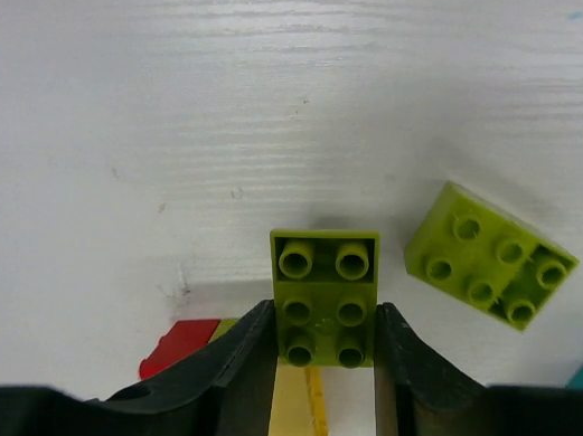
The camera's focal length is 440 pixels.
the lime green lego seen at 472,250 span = 4.8 centimeters
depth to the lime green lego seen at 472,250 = 14.1 centimeters
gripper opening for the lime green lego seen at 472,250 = 3.1 centimeters
